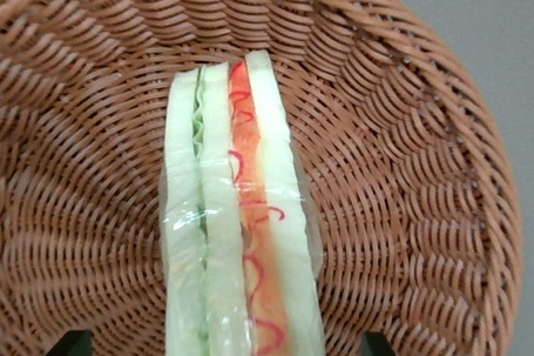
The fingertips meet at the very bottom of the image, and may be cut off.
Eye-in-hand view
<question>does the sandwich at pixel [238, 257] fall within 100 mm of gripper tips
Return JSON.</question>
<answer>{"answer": true}</answer>
